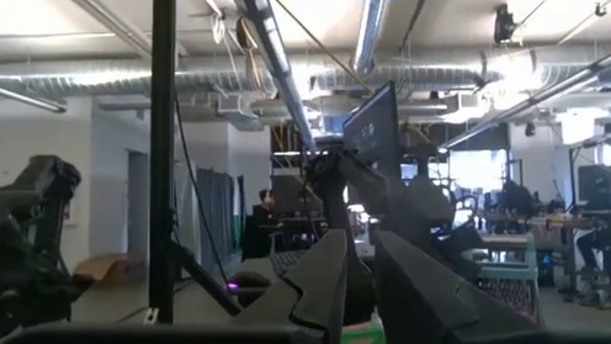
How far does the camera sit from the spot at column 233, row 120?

The spot at column 233, row 120 sits about 598 centimetres away.

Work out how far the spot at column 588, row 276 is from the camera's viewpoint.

The depth is 399 centimetres.

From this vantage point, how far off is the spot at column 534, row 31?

Approximately 403 centimetres.

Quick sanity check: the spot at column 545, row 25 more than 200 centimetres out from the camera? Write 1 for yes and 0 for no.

1

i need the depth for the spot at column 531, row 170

I'd estimate 498 centimetres.

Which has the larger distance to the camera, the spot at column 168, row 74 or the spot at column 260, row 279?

Looks like the spot at column 260, row 279.

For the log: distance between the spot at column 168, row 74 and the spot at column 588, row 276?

They're about 472 centimetres apart.

